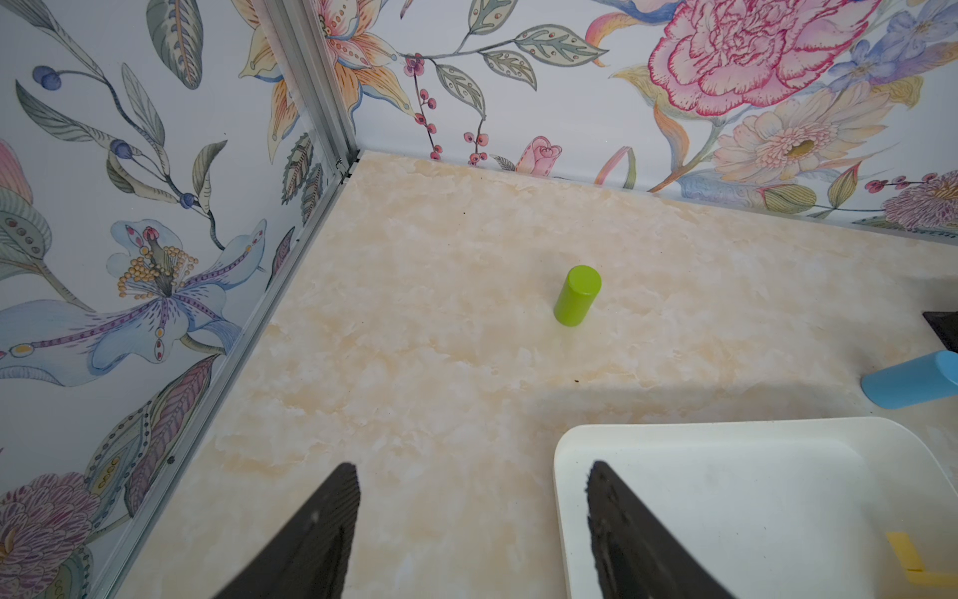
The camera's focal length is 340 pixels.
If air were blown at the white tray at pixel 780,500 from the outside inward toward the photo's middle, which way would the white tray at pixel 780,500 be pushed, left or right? Left.
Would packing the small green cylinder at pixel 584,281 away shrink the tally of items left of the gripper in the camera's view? No.
